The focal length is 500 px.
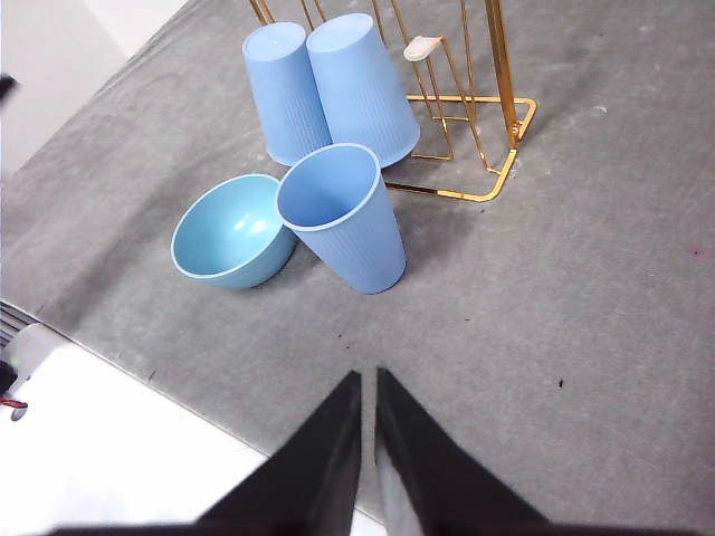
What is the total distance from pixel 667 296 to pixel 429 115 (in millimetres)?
294

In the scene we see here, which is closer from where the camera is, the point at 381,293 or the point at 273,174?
the point at 381,293

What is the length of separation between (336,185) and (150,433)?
0.850 feet

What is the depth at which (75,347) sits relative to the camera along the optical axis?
520 millimetres

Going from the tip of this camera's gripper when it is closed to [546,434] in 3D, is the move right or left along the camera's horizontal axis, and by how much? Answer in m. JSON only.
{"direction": "right", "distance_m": 0.112}

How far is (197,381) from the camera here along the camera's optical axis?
0.440m

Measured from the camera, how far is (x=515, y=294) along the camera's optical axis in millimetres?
379

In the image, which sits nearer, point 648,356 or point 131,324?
point 648,356

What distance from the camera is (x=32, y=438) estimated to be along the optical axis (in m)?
0.468

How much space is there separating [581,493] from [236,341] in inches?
11.59

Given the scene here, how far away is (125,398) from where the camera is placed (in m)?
0.456

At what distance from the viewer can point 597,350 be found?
33.5cm

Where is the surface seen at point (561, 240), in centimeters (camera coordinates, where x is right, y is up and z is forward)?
(15.1, 2.0, 39.2)

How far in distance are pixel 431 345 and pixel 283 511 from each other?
31.8cm

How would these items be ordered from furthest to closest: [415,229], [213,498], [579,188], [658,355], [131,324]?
[131,324] → [415,229] → [579,188] → [213,498] → [658,355]

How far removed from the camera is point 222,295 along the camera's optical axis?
1.604ft

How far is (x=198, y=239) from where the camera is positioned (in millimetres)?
491

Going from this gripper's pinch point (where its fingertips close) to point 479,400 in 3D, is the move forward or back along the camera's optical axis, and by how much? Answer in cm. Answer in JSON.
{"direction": "forward", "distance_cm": 22.1}

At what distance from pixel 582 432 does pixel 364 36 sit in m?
0.316

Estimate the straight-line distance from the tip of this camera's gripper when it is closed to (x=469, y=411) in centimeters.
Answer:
23.9

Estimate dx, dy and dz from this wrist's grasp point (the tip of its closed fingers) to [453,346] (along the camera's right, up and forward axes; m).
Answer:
(0.063, -0.030, 0.250)

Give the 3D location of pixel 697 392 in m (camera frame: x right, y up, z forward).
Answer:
(0.197, -0.075, 0.300)

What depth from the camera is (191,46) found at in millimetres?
850

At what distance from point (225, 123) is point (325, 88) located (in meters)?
0.303

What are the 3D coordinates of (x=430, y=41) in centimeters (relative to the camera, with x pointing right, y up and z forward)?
(4.6, 16.0, 36.0)

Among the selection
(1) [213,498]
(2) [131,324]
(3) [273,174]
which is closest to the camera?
(1) [213,498]

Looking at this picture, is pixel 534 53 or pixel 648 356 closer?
pixel 648 356
